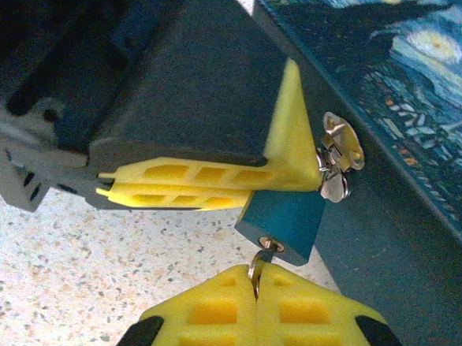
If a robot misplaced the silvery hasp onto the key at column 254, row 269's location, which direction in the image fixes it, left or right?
right
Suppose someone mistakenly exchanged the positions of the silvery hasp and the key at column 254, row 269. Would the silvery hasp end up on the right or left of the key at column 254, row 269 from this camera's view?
left
